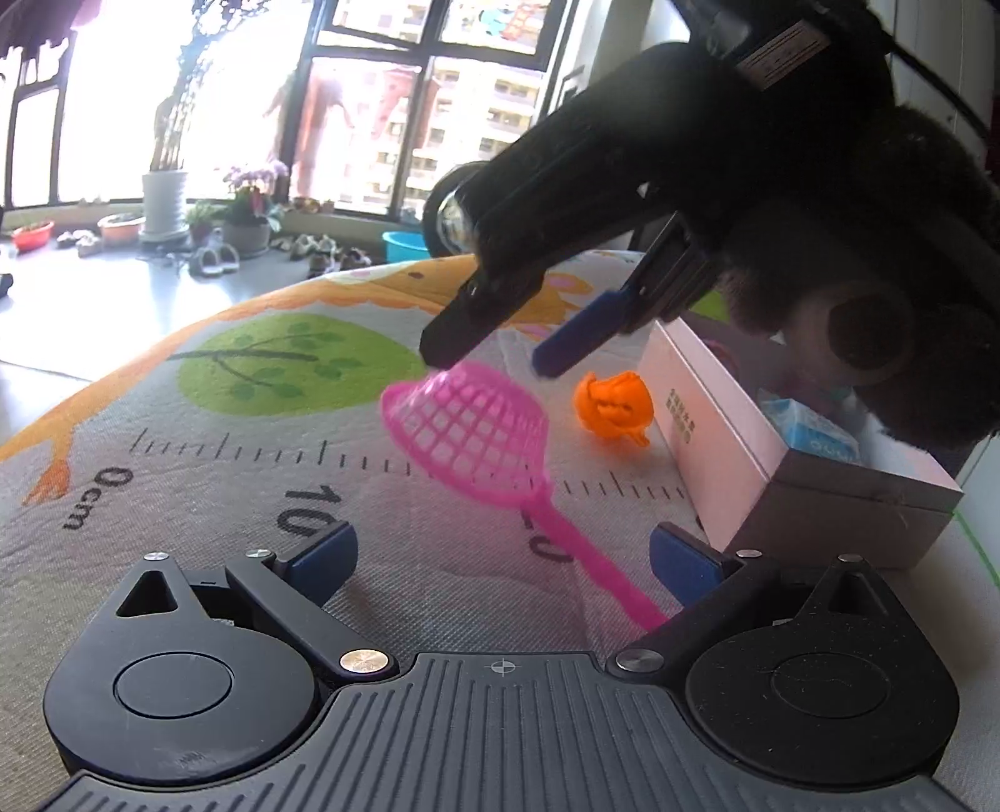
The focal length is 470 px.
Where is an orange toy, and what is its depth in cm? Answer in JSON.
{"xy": [612, 407], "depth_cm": 27.2}
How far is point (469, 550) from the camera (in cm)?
18.1
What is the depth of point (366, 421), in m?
0.238
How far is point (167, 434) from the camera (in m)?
0.190
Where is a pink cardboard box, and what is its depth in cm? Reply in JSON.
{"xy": [779, 500], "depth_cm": 18.6}
